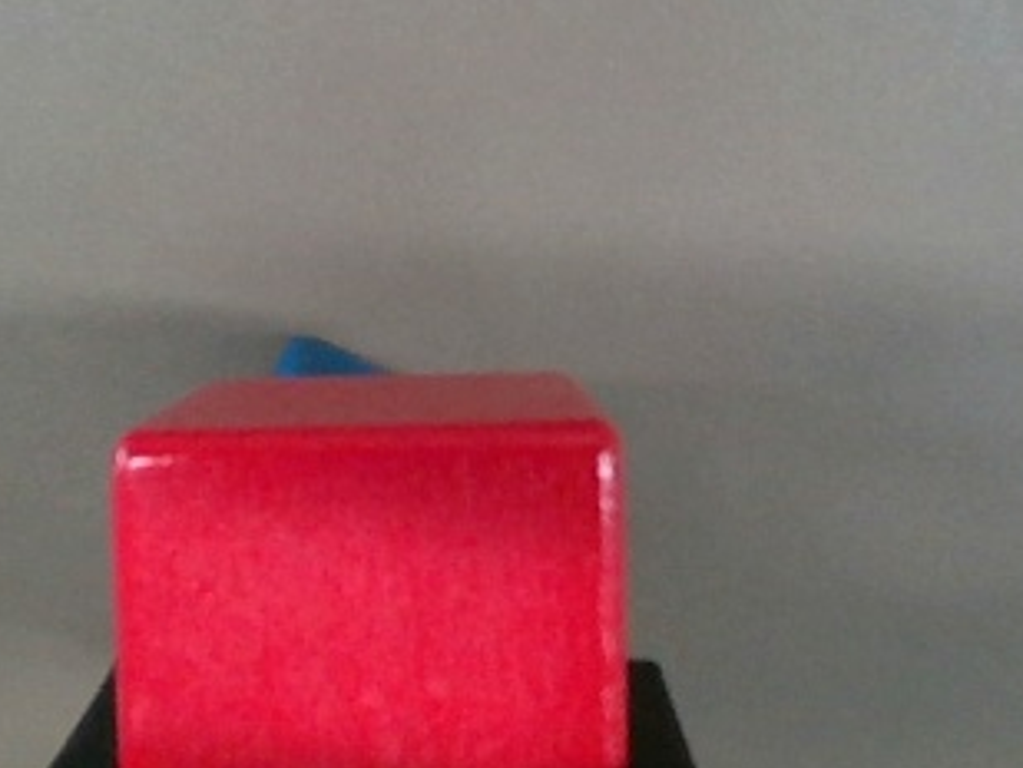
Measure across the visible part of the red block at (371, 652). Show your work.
Actual span ≈ 5.0 cm
Opposite edges: (121, 656), (625, 648)
Apparent span = sqrt((625 - 121)^2 + (656 - 648)^2) = 504 px
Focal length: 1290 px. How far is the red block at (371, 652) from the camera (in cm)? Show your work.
Distance = focal length * actual span / apparent span = 1290 * 5.0 / 504 = 12.8 cm
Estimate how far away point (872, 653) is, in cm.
24.9
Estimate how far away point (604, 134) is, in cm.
22.7
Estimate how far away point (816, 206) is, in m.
0.233
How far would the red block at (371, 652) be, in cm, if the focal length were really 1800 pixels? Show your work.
Distance = focal length * actual span / apparent span = 1800 * 5.0 / 504 = 17.9 cm
